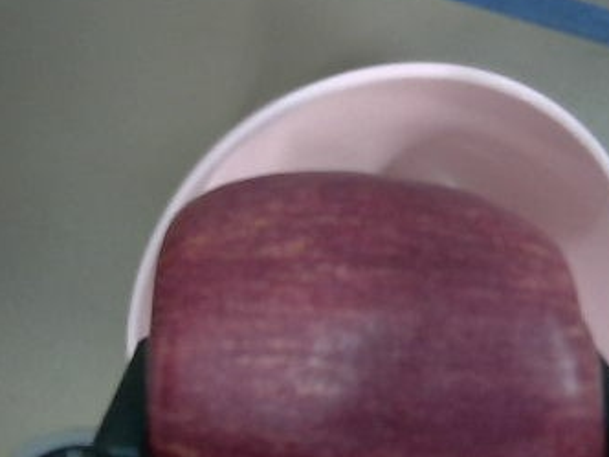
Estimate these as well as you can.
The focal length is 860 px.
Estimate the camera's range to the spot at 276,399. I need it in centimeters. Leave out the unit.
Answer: 12.1
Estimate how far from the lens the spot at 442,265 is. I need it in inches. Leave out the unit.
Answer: 5.2
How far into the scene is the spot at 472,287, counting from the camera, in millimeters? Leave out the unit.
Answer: 130
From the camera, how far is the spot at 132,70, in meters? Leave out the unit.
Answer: 0.216
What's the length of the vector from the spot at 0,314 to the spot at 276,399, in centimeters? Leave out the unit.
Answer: 13.1
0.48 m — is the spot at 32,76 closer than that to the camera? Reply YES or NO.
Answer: YES
